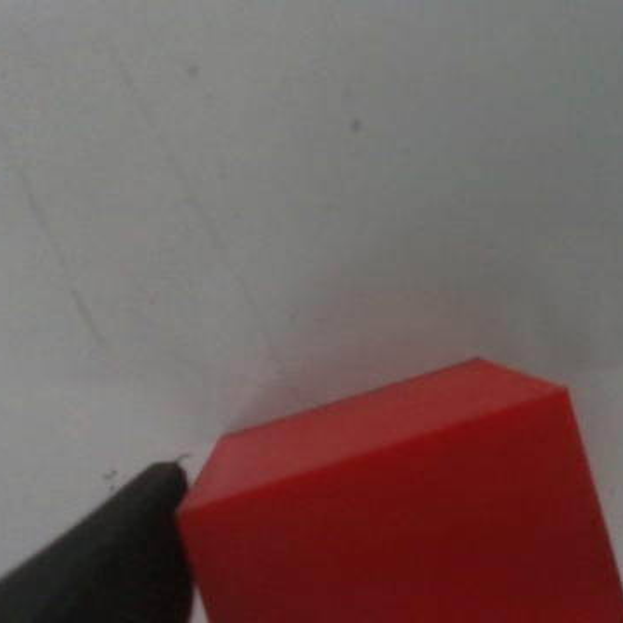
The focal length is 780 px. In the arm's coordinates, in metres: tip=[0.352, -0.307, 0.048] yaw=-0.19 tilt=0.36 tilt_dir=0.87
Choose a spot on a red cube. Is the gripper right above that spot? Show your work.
Red cube: pixel (398, 507)
Spot straight below the gripper: (421, 515)
Error right in the picture ≈ -0.006 m
Error up in the picture ≈ 0.007 m
Picture right, in the arm's axes = (cos(yaw), sin(yaw)) = (cos(-0.19), sin(-0.19)) = (0.982, -0.189)
Picture up, in the arm's axes = (-sin(yaw), cos(yaw)) = (0.189, 0.982)
Move = error right * picture right + error up * picture up = -0.006 * (0.982, -0.189) + 0.007 * (0.189, 0.982) = (-0.005, 0.008) m
Target = tip + move = (0.352, -0.307) + (-0.005, 0.008) = (0.347, -0.299) m
Distance to move = sqrt((-0.005)^2 + 0.008^2) = 0.009 m
Lined up (within 0.02 m)? 0.009 < 0.02, so yes
